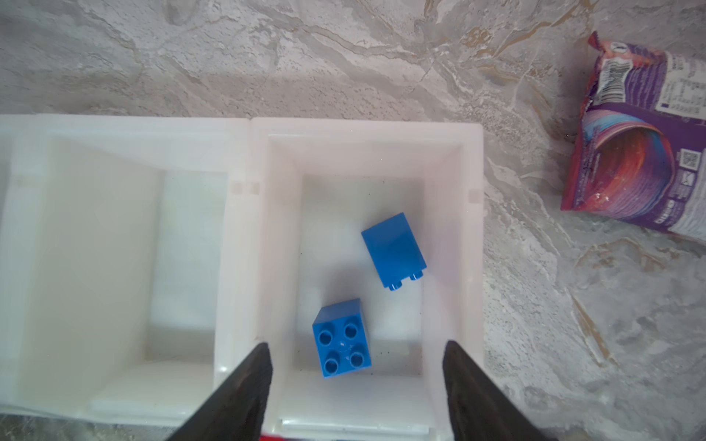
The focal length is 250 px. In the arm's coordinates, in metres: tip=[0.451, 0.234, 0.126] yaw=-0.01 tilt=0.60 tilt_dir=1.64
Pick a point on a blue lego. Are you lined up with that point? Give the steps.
Blue lego: pixel (391, 242)
Where the gripper would land if it went straight down: (357, 313)
Offset right in the picture ≈ 0.023 m
Offset up in the picture ≈ 0.042 m
Picture right, in the arm's axes = (cos(yaw), sin(yaw)) = (cos(-0.01), sin(-0.01)) = (1.000, -0.010)
Picture up, in the arm's axes = (-sin(yaw), cos(yaw)) = (0.010, 1.000)
Move = offset right * picture right + offset up * picture up = 0.023 * (1.000, -0.010) + 0.042 * (0.010, 1.000) = (0.023, 0.042) m
Target = tip + move = (0.451, 0.234) + (0.023, 0.042) = (0.474, 0.276) m
Distance to move = sqrt(0.023^2 + 0.042^2) = 0.048 m
Lined up (within 0.02 m)? 0.048 >= 0.02, so no
